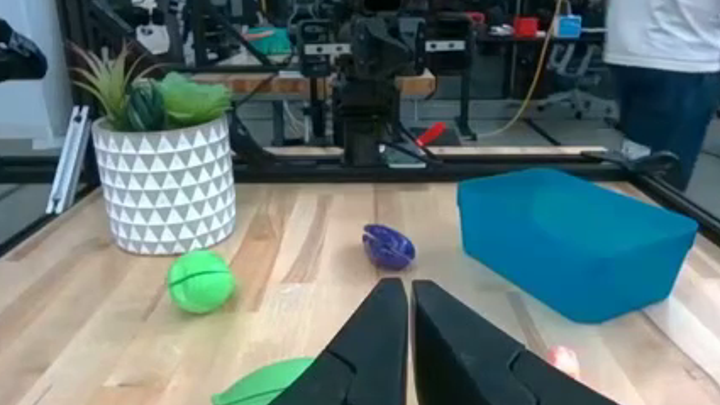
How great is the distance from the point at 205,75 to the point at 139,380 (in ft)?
5.164

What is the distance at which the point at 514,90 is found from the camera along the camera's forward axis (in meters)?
4.830

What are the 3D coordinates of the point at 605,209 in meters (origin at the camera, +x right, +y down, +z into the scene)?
(0.236, 0.007, 0.527)

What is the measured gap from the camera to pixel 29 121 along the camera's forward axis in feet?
12.123

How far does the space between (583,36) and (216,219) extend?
4.278 metres

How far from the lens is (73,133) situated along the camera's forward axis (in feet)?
2.260

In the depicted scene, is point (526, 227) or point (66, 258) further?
point (66, 258)

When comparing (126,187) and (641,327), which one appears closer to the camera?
(641,327)

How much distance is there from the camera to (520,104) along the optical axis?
4.872 metres

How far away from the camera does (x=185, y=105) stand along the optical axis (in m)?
0.532

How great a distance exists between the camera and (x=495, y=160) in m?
0.805

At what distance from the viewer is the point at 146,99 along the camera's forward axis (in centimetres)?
51.5

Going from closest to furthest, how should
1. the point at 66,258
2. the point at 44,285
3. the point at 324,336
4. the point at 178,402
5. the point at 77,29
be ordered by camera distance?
1. the point at 178,402
2. the point at 324,336
3. the point at 44,285
4. the point at 66,258
5. the point at 77,29

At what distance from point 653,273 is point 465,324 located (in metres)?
0.413

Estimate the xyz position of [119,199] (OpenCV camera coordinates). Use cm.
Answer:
(-23.0, -0.3, 53.2)

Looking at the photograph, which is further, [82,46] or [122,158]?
[82,46]

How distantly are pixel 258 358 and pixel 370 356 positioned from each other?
0.340 meters

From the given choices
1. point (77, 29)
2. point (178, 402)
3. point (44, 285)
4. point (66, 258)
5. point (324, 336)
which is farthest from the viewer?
point (77, 29)

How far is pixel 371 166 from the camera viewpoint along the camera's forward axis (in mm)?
761

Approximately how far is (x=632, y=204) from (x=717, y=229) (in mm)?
141

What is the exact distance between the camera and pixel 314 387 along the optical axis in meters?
0.065

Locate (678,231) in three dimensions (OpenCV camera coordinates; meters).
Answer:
(0.252, 0.023, 0.431)

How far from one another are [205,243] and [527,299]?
12.37 inches
